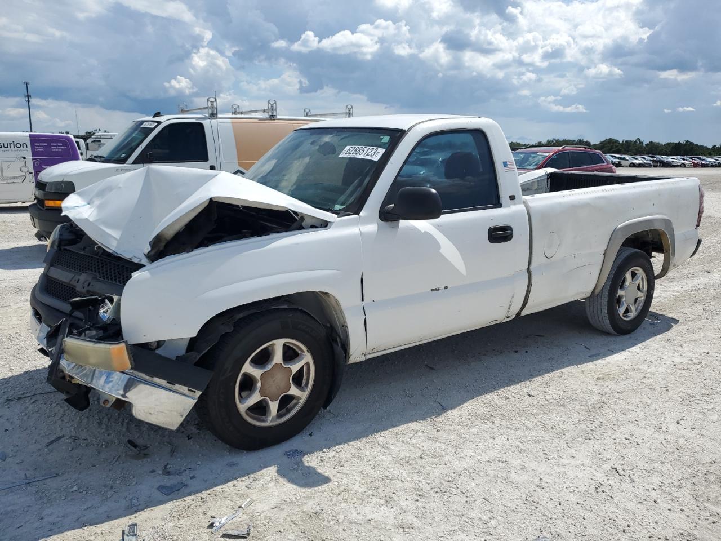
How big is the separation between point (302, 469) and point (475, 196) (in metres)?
2.22

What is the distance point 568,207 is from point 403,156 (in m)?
1.63

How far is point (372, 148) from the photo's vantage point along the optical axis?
4008mm

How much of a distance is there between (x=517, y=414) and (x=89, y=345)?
272 centimetres

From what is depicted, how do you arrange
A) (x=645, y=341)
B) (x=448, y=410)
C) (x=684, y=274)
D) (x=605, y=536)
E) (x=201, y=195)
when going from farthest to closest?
(x=684, y=274) → (x=645, y=341) → (x=448, y=410) → (x=201, y=195) → (x=605, y=536)

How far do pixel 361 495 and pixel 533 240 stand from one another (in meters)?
2.37

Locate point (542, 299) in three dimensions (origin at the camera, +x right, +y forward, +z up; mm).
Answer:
(1446, 4719, -231)

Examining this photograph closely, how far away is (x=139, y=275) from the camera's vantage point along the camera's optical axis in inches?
121

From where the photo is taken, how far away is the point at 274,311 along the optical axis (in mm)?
3396

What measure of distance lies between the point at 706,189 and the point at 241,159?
19.4 meters

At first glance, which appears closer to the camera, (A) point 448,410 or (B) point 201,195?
(B) point 201,195

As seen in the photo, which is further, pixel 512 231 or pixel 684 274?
pixel 684 274

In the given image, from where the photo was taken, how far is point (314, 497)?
3.07m

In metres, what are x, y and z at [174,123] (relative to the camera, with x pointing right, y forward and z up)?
(-2.97, 9.47, 2.35)

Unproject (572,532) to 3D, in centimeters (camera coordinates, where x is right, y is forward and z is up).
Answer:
(101, 284, -125)

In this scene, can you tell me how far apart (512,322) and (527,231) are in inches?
70.0

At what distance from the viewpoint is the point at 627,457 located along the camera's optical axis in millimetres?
3490

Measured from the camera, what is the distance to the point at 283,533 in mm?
2789

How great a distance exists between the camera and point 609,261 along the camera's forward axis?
16.9ft

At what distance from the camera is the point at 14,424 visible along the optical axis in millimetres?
3740

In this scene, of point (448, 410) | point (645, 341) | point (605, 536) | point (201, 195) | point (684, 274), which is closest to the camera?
point (605, 536)

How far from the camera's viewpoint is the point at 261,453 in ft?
11.5

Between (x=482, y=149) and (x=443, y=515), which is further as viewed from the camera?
(x=482, y=149)
